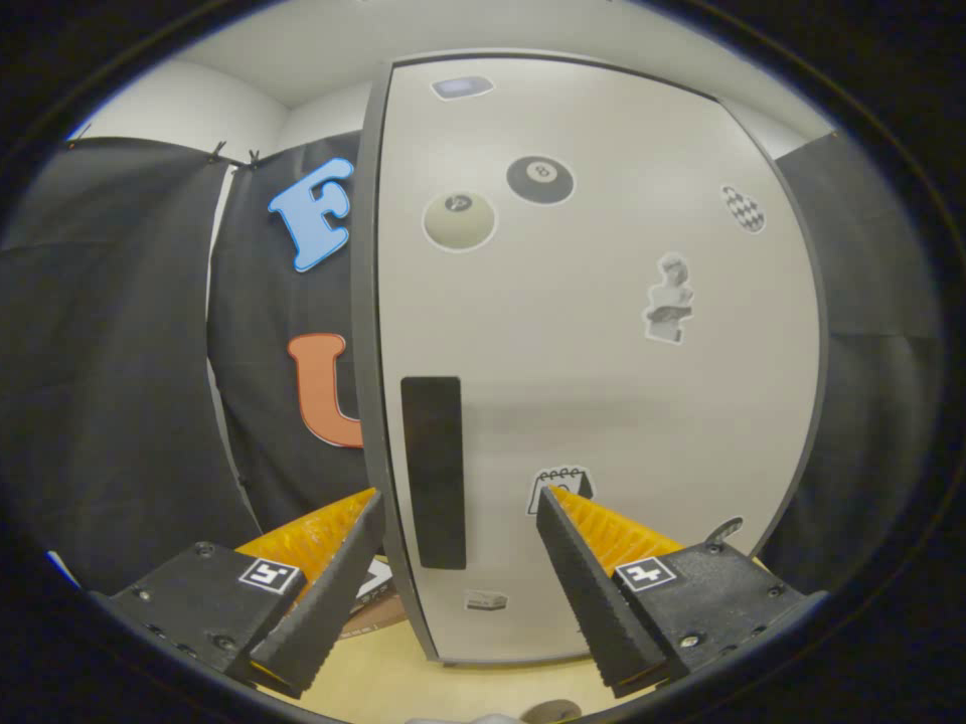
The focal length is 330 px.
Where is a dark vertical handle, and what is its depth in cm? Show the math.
Location: (429, 393)
Opposite edges: (408, 474), (462, 472)
Size in pixels = sqrt((462 - 408)^2 + (474 - 472)^2) = 54 px
Real size ≈ 3.4 cm
Depth = focal length * real size / size in pixels = 330 * 3.4 / 54 = 20.8 cm
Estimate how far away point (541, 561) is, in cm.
20.3
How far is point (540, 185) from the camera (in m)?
0.164
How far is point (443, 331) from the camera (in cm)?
18.5
